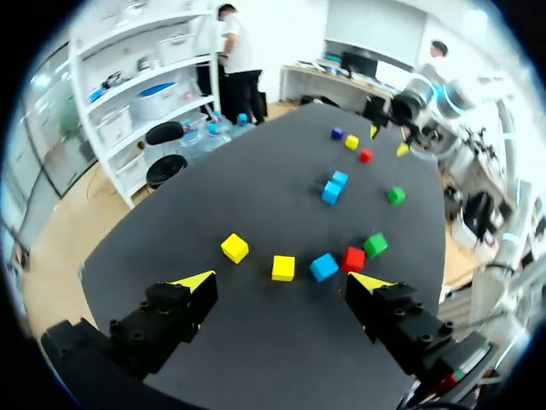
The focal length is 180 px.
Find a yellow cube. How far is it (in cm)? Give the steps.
Pixel: (234, 247)
Edge pixels: (227, 256), (243, 240)
Apparent span = √((243 − 227)² + (256 − 240)²) = 23 px
Actual span ≈ 3.5 cm
Distance = focal length × actual span / apparent span = 180 × 3.5 / 23 = 27.4 cm
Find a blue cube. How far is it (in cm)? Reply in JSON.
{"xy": [325, 266], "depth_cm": 25.2}
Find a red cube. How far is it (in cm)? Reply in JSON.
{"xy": [353, 256], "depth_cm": 26.4}
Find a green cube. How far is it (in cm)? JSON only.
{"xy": [376, 243], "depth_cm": 28.1}
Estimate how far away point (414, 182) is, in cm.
45.3
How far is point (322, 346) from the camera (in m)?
0.197
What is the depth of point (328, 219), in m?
0.343
